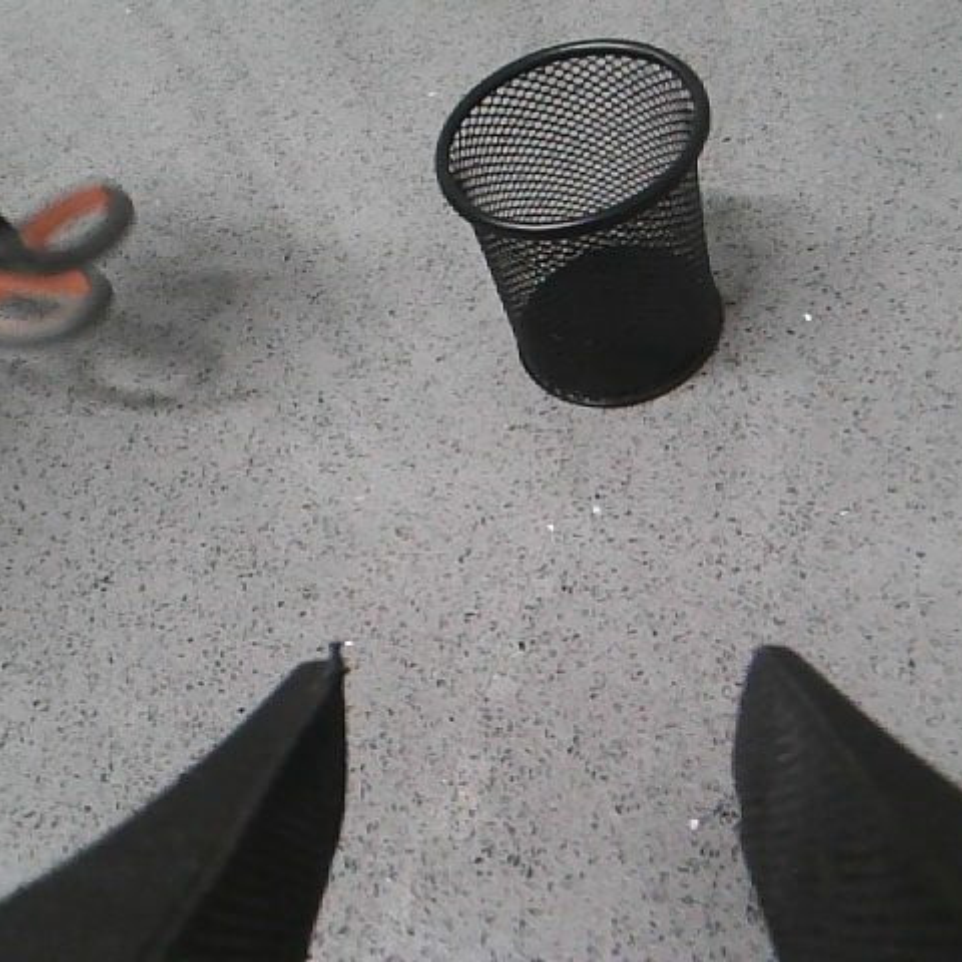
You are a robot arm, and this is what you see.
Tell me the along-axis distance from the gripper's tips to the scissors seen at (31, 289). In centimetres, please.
29.2 centimetres
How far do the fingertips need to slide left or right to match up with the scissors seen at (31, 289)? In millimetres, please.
left 200 millimetres
